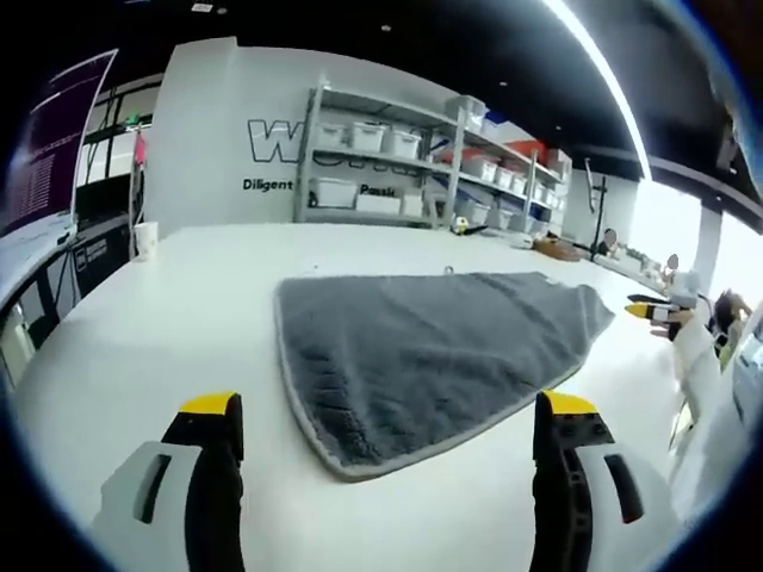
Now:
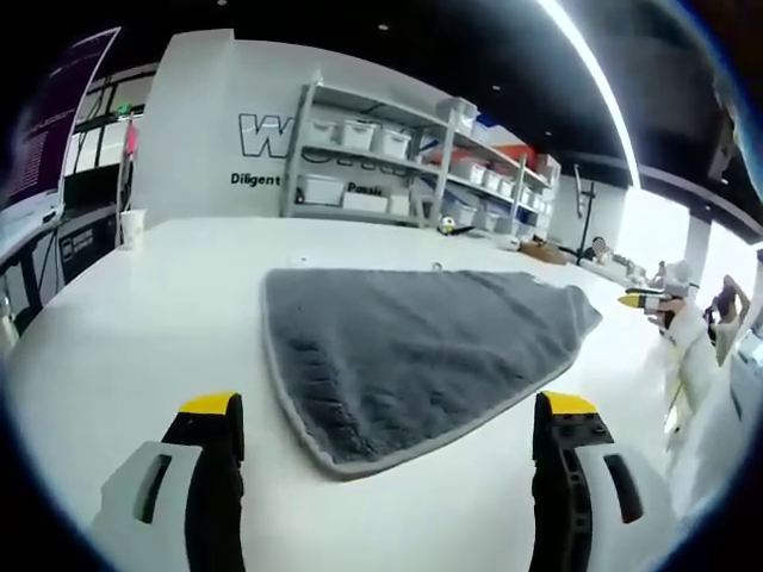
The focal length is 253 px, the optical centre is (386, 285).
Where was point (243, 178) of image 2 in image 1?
[256, 183]
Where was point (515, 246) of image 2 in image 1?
[528, 244]
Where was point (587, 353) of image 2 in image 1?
[596, 356]
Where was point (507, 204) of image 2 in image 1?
[520, 201]
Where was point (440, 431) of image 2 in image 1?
[444, 437]
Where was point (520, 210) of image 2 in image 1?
[533, 206]
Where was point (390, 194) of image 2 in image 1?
[403, 195]
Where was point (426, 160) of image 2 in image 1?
[437, 159]
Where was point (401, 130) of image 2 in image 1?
[410, 130]
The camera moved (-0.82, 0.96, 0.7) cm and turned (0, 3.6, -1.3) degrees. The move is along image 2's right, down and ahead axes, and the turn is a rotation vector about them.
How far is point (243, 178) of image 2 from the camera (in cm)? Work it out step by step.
Match in image 1: (256, 183)
Lens distortion: too large to triangulate
Depth: about 206.0 cm
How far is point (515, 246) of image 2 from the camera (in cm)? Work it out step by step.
Match in image 1: (528, 244)
Lens distortion: too large to triangulate
Depth: about 122.1 cm
